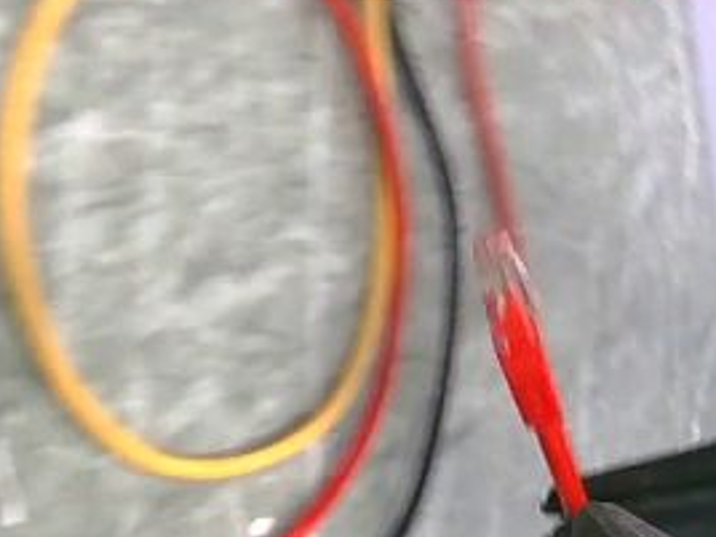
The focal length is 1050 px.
Q1. distance from the surface at (193, 86) to the surface at (690, 263)? No need to be exact.
A1. 0.44 meters

Q2. From the camera, how far is the surface at (265, 434)? No need to be exact.
A2. 0.33 meters

Q3. Work out which of the surface at (279, 49) and the surface at (89, 268) is closer to the camera.
A3. The surface at (89, 268)

Q4. Distance from camera: which is greater, the surface at (193, 86) or the surface at (690, 263)?
A4. The surface at (690, 263)

Q5. Looking at this photo, would you say the surface at (602, 108) is nearer to the camera than the surface at (60, 204)? Reply YES or NO.
A5. NO

Q6. Estimate the real-world distance between the surface at (265, 434) and the surface at (89, 268). No need to be exact.
A6. 0.08 meters

